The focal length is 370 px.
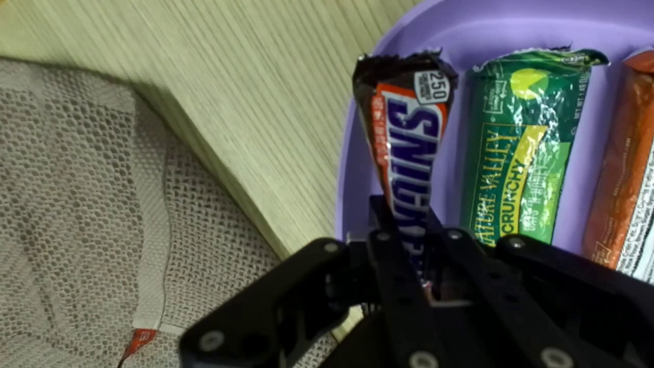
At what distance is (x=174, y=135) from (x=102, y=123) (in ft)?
0.14

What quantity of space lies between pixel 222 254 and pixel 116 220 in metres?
0.07

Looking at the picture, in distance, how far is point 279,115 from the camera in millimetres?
198

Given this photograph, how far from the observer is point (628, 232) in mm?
163

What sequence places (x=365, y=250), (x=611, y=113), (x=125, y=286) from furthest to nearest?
(x=125, y=286) > (x=611, y=113) > (x=365, y=250)

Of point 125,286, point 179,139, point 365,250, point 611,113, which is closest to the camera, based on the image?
point 365,250

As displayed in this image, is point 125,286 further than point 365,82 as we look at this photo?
Yes

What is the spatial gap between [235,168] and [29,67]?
0.12m

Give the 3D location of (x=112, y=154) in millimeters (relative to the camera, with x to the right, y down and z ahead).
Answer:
(-126, -15, 215)

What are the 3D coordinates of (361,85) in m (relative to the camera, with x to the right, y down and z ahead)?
(0.011, -0.032, 0.126)

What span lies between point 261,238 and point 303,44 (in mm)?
112

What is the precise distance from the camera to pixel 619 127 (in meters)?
0.16

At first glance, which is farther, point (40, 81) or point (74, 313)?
point (74, 313)

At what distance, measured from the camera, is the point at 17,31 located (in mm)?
199

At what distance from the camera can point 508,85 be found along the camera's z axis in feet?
0.51

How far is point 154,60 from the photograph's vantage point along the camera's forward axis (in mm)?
195

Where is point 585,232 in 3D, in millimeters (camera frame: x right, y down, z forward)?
(128, 27, 187)

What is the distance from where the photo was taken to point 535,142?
0.16 metres

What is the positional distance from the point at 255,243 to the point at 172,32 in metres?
0.12

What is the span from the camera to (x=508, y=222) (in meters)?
0.17

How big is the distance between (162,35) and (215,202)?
0.297 feet

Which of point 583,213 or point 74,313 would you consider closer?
point 583,213

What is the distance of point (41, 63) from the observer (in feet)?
0.67
